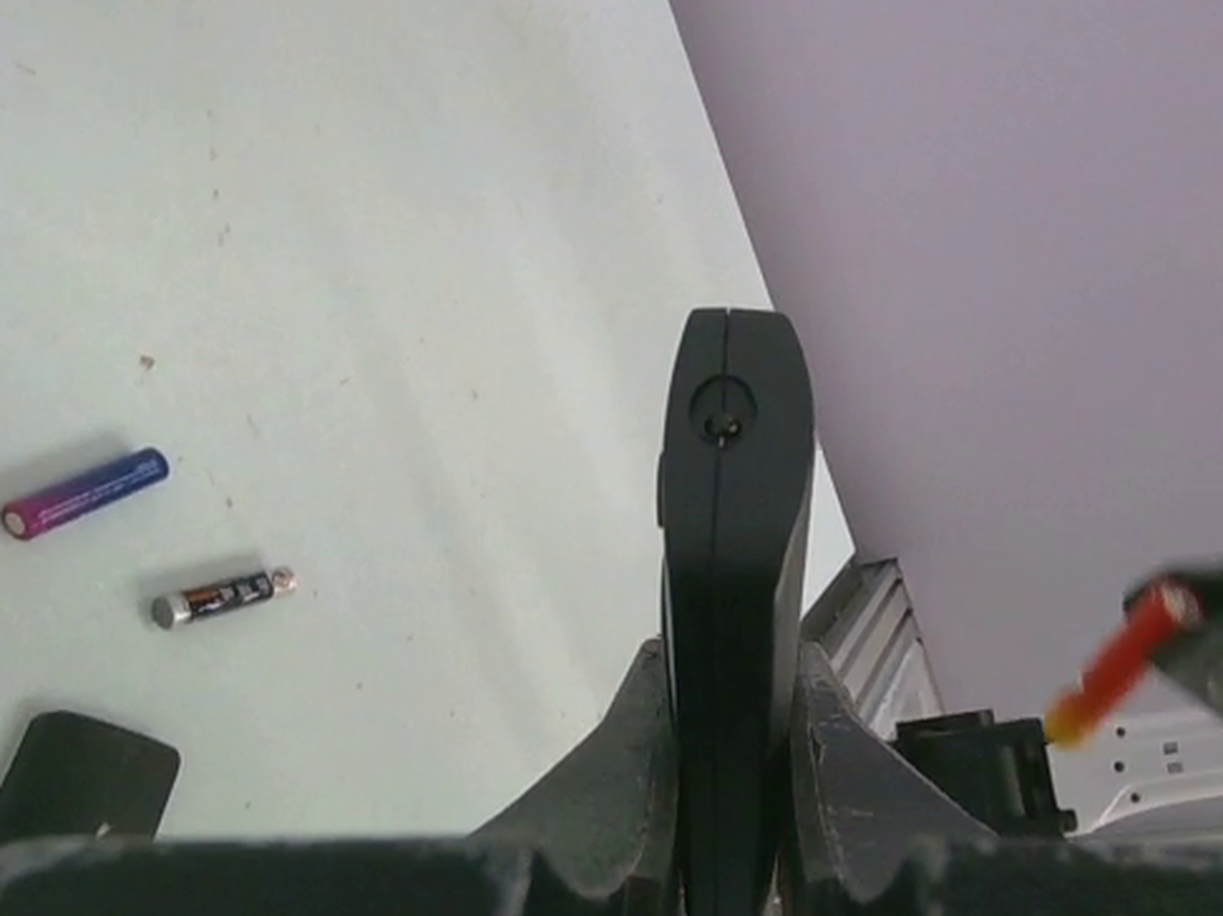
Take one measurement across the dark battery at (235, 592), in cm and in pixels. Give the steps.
Real size ≈ 4.1 cm
Edges: (155, 615), (293, 576)
Apparent size = sqrt((293 - 155)^2 + (615 - 576)^2) = 143 px
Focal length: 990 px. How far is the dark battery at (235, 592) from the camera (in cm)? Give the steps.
Depth = focal length * real size / apparent size = 990 * 4.1 / 143 = 28.4 cm
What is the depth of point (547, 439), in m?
0.459
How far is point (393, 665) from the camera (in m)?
0.346
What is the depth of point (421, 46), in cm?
44.1
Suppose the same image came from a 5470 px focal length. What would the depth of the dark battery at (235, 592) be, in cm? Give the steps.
Depth = focal length * real size / apparent size = 5470 * 4.1 / 143 = 156.8 cm
